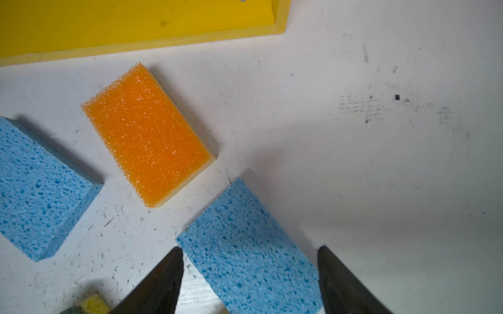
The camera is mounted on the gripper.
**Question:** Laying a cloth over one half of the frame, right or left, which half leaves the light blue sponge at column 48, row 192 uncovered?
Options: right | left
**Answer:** right

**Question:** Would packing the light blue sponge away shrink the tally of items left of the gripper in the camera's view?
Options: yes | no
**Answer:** yes

